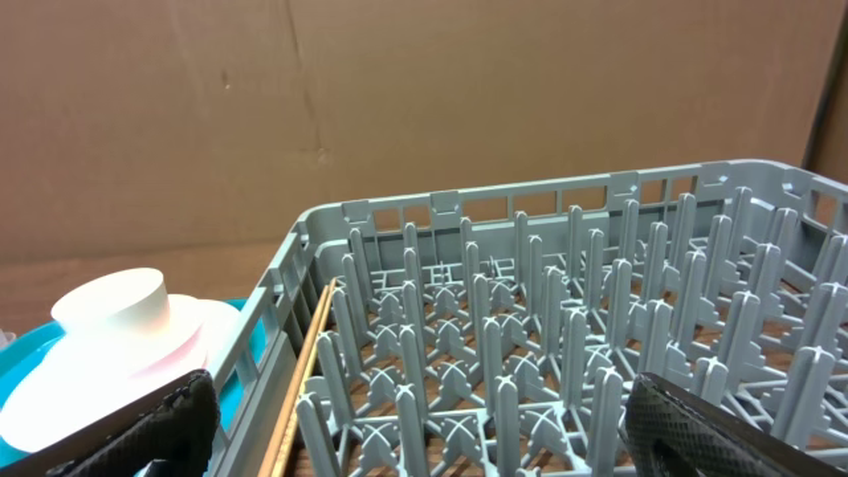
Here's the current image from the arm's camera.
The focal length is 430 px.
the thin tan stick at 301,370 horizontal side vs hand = left
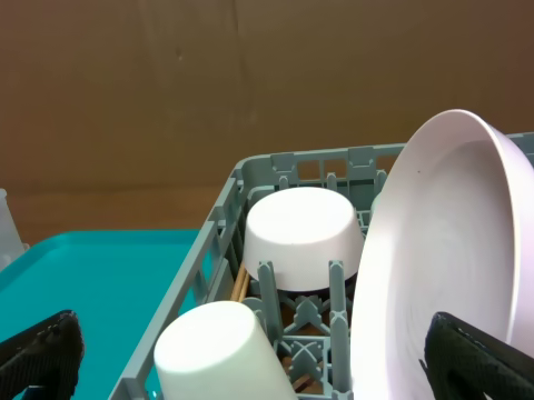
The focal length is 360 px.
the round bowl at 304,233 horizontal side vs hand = right
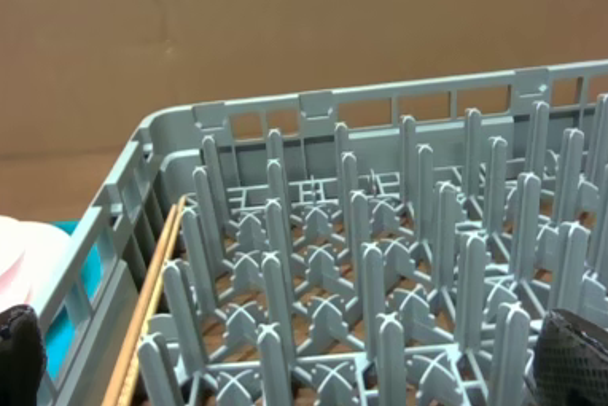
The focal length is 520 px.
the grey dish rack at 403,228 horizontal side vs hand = right
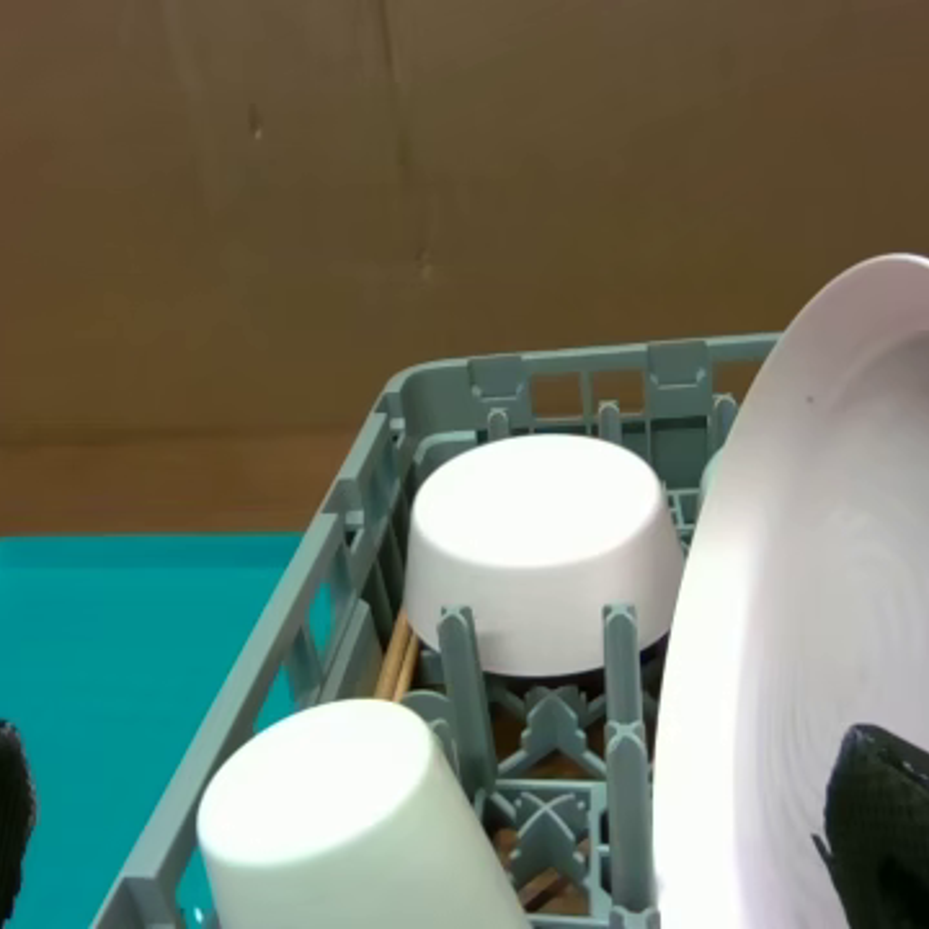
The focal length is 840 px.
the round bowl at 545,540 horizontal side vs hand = right
